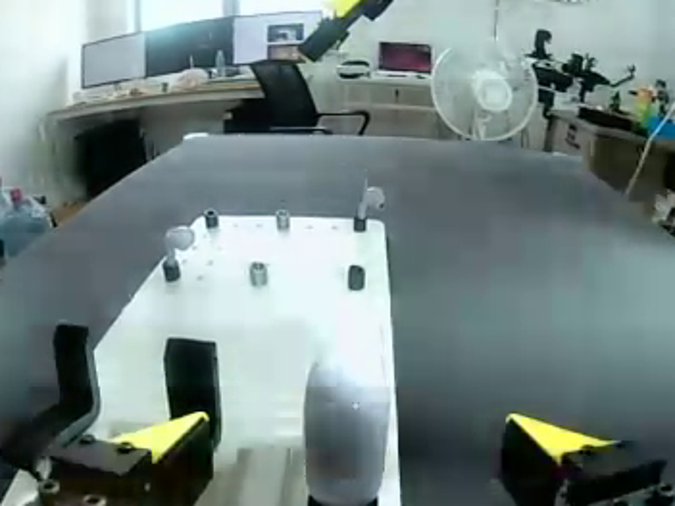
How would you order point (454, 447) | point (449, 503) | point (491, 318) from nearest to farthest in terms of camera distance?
point (449, 503) → point (454, 447) → point (491, 318)

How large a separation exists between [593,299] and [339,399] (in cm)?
23.1

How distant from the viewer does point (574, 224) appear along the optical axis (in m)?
0.358

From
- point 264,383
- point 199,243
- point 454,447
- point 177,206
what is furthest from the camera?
point 177,206

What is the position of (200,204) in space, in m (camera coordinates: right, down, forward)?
(-0.135, -0.048, 0.385)

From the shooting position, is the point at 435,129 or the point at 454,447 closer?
the point at 454,447

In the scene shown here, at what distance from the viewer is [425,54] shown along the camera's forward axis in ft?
7.682

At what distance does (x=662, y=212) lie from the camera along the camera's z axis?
1.316 meters

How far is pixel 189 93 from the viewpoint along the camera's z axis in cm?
201.6

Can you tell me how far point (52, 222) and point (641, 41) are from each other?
414.4 cm

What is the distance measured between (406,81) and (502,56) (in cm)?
116.7

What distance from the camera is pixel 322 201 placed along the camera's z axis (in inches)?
15.20

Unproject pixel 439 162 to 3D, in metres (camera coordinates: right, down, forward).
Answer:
(0.137, -0.123, 0.527)

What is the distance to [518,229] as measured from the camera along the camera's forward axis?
0.339 meters

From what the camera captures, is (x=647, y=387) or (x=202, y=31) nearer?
(x=647, y=387)

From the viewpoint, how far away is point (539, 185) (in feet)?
1.519

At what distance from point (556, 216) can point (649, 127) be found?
150.7 centimetres

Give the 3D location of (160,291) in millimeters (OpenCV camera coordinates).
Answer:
(-112, 23, 238)

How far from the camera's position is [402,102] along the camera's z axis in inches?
92.39

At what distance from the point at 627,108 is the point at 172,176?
2818 millimetres

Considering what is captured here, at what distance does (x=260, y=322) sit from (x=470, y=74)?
3.683 feet

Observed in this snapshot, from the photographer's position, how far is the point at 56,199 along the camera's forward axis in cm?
239.1
